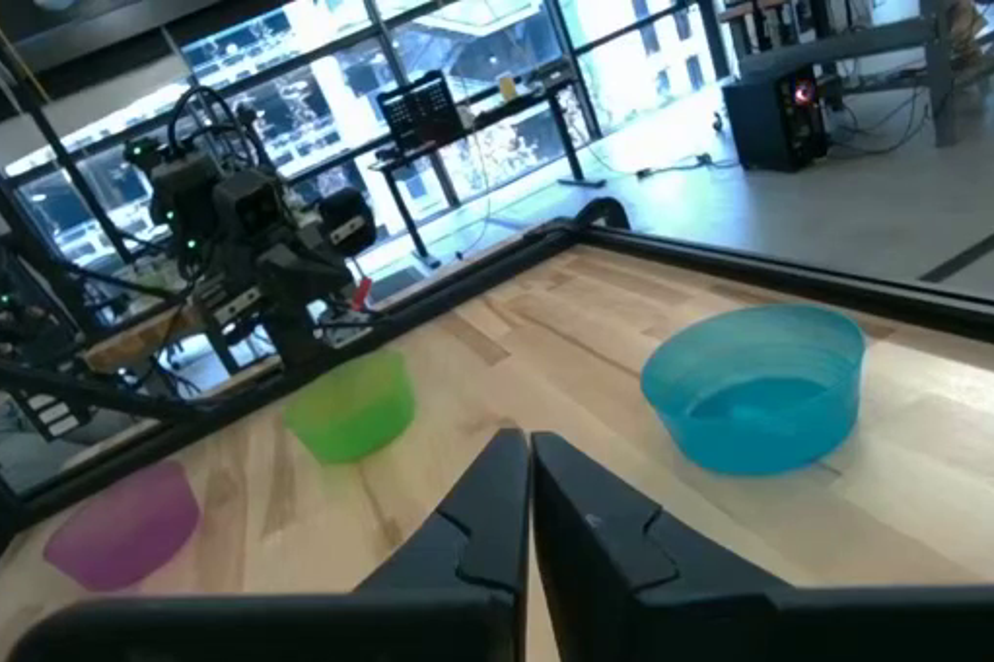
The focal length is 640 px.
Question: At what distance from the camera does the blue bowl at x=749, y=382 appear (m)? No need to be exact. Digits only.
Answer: 0.40

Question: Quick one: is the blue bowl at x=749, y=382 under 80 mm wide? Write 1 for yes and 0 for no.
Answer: 0

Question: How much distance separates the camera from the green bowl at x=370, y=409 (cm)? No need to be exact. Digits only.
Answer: 52

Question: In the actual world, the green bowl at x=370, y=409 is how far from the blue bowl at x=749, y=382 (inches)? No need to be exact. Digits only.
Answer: 11

